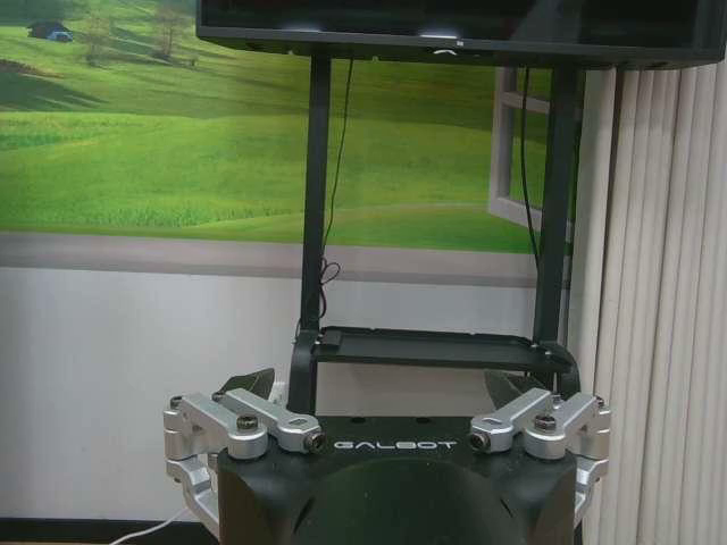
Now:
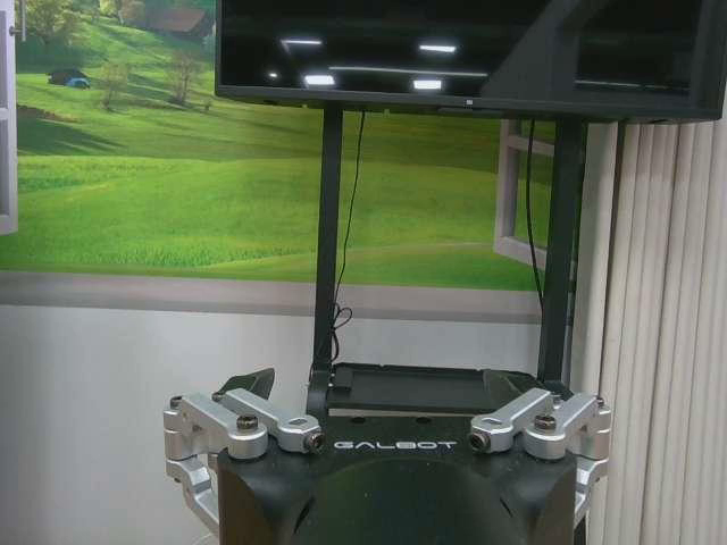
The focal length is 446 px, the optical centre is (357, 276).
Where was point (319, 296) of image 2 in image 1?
[306, 253]
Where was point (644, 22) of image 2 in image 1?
out of view
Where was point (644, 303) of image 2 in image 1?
[643, 261]
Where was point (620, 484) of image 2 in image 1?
[619, 450]
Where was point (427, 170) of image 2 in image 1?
[419, 128]
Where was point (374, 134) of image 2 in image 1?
[363, 90]
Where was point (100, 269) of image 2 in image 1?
[83, 229]
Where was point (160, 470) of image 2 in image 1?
[144, 437]
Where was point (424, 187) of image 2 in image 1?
[416, 146]
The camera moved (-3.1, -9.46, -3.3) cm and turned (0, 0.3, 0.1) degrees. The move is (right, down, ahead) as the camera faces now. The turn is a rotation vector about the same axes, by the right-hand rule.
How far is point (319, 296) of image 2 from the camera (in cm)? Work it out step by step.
Same point in image 1: (306, 253)
Lens distortion: small
Corrected for the turn = (306, 253) rotated by (0, -0.3, -0.1) degrees = (304, 253)
Shift in y = 253 - 296 = -43 px
Pixels from centre = 253 - 276 = -23 px
Depth = (focal length × move down - pixels from centre × move ahead) / shift = (446 × (-9.46) - (-23) × (-3.3)) / (-43) = (-4219.16 - 75.9) / (-43) = -4295.06 / (-43) = 99.9 cm
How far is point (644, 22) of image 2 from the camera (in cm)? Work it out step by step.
Same point in image 1: out of view, so can't triangulate
Estimated depth ≈ 83.0 cm
